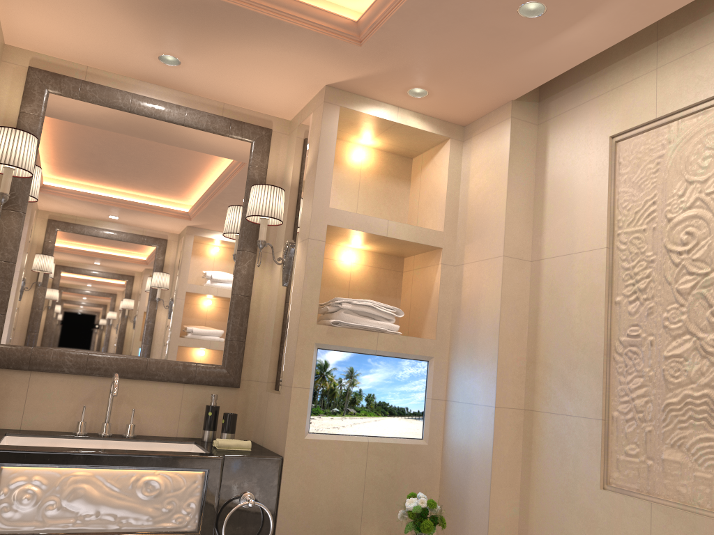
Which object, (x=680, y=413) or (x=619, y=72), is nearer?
(x=680, y=413)

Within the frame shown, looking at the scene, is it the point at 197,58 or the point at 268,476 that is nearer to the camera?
the point at 268,476

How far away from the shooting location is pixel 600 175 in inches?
95.7

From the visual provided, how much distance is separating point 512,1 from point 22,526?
7.98ft

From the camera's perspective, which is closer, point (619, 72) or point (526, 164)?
point (619, 72)

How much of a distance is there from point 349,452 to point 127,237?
1.39 meters

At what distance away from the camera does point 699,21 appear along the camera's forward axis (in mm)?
2126

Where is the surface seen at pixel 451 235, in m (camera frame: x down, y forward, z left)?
(-0.16, 3.01, -0.46)

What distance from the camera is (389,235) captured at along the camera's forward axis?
9.41ft

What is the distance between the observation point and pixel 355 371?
274 centimetres

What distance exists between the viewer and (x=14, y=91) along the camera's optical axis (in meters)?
2.72

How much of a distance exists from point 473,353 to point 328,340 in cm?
65

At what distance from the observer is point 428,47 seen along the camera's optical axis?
242 centimetres

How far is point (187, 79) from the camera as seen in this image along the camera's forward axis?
114 inches

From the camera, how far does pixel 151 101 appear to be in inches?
115

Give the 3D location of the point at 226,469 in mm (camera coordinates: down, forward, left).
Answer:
(795, 2427, 513)

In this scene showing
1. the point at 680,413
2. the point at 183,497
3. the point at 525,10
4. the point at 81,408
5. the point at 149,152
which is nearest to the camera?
the point at 680,413

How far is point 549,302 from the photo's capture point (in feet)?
8.45

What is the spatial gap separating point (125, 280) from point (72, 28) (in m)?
1.08

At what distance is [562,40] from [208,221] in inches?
69.0

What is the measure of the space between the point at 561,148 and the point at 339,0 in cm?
111

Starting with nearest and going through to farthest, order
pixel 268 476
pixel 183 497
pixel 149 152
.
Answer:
pixel 183 497 < pixel 268 476 < pixel 149 152

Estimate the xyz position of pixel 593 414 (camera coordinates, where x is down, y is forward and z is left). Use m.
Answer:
(0.54, 2.27, -0.87)
